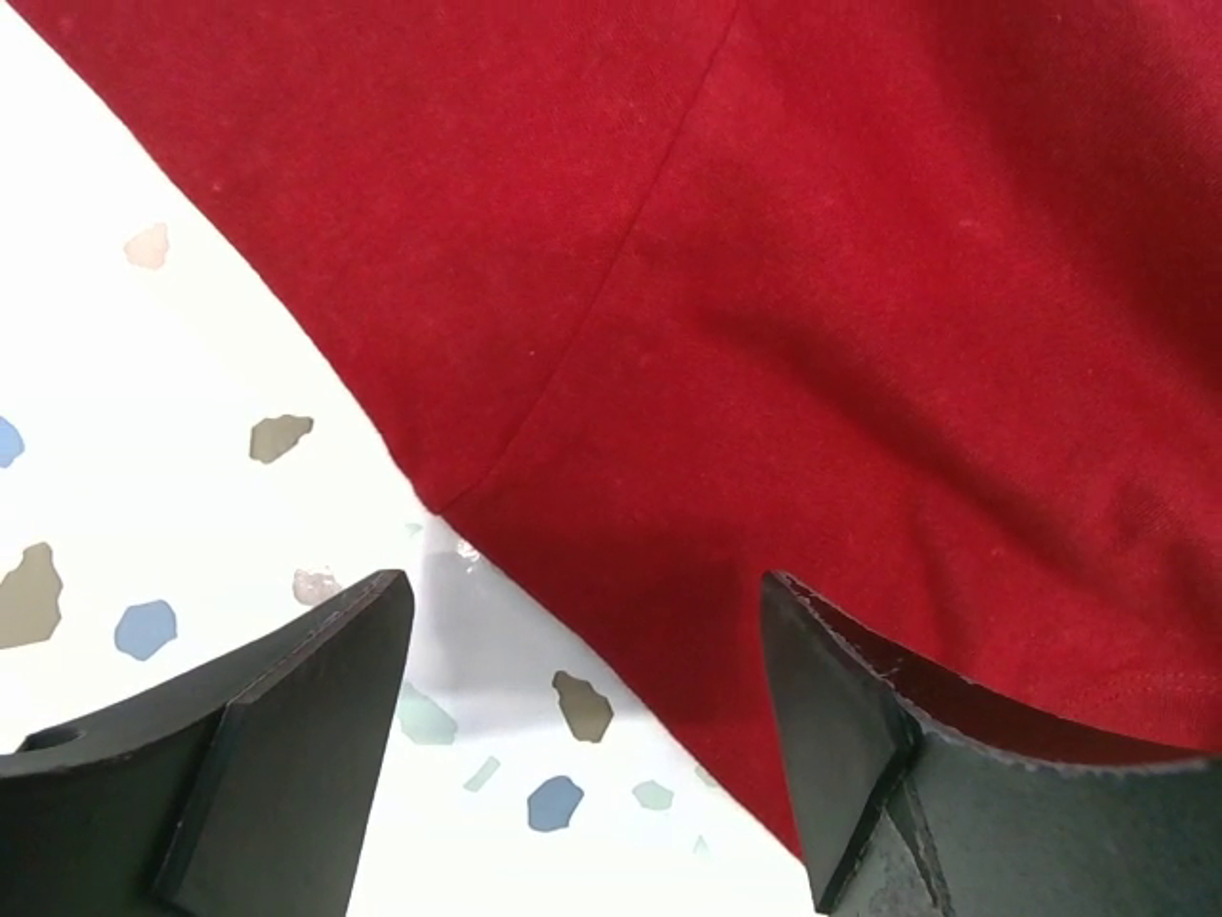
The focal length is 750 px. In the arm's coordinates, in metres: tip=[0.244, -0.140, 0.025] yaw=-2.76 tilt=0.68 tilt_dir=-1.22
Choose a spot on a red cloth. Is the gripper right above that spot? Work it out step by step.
Red cloth: at (697, 295)
Spot straight below the gripper: (583, 565)
Offset right in the picture ≈ 0.023 m
Offset up in the picture ≈ 0.058 m
Picture right, in the arm's axes = (cos(yaw), sin(yaw)) = (cos(-2.76), sin(-2.76)) = (-0.928, -0.372)
Picture up, in the arm's axes = (-sin(yaw), cos(yaw)) = (0.372, -0.928)
Move = offset right · picture right + offset up · picture up = 0.023 · (-0.928, -0.372) + 0.058 · (0.372, -0.928) = (0.000, -0.062) m
Target = tip + move = (0.244, -0.140) + (0.000, -0.062) = (0.244, -0.202) m
Distance to move = √(0.000² + (-0.062)²) = 0.062 m
Lined up (within 0.02 m)? 0.062 ≥ 0.02, so no
